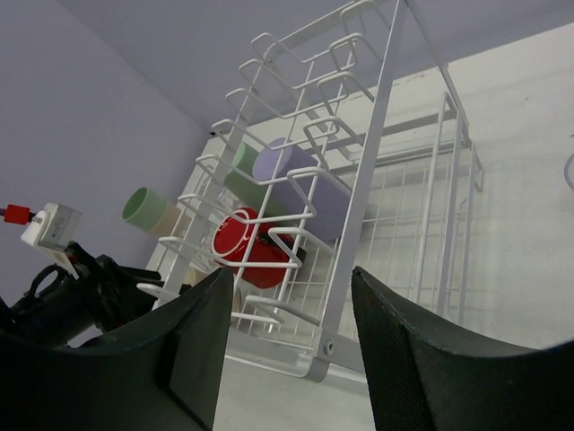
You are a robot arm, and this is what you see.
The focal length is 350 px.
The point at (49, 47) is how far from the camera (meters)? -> 0.747 m
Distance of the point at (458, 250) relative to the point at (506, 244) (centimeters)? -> 4.7 cm
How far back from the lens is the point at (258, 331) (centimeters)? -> 51.7 cm
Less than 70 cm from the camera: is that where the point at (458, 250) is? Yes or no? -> Yes
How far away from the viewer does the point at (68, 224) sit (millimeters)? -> 337 mm
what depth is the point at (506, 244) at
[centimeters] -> 36.3 cm
